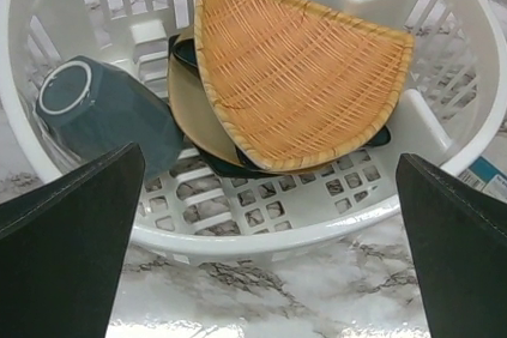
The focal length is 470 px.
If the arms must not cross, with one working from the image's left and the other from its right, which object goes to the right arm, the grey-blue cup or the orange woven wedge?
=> the orange woven wedge
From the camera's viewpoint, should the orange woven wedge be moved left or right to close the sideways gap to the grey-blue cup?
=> left
